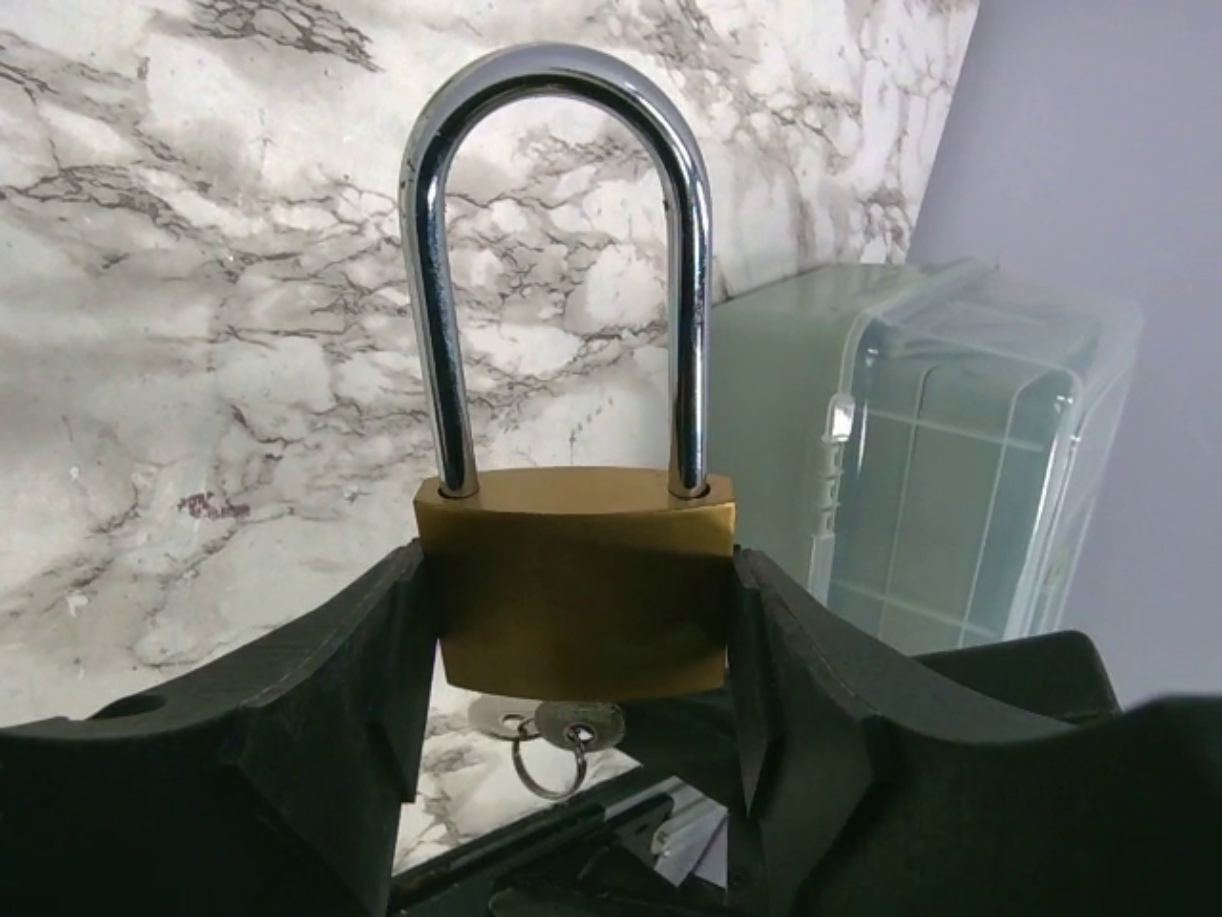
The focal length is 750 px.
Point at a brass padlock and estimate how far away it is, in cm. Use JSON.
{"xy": [579, 581], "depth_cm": 13.5}
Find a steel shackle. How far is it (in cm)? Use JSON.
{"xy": [524, 71], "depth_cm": 9.9}
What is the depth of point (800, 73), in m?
0.478
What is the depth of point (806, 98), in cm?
49.2
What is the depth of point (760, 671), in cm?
10.7
